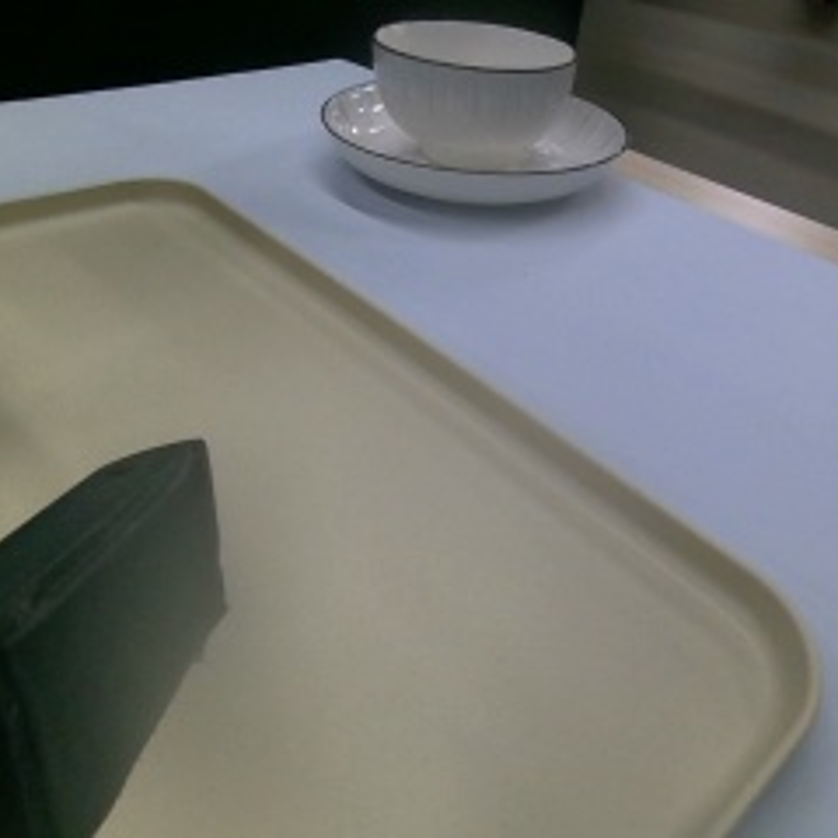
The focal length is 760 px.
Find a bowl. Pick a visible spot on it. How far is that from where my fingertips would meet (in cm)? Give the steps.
Where the fingertips would meet: at (568, 462), depth ≈ 11.2 cm
Bowl: at (469, 78), depth ≈ 38.1 cm
Forward = object depth - fingertip depth = 38.1 - 11.2 = 26.9 cm
Right of the fingertips ≈ -2.8 cm
Down from the fingertips ≈ -17.7 cm
Straight-line distance = √(forward² + right² + down²) = √(26.9² + (-2.8)² + (-17.7)²) = 32.3 cm
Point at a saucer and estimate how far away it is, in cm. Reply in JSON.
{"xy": [357, 113], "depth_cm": 46.4}
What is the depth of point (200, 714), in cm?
17.5
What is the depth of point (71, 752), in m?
0.060
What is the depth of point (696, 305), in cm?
35.2
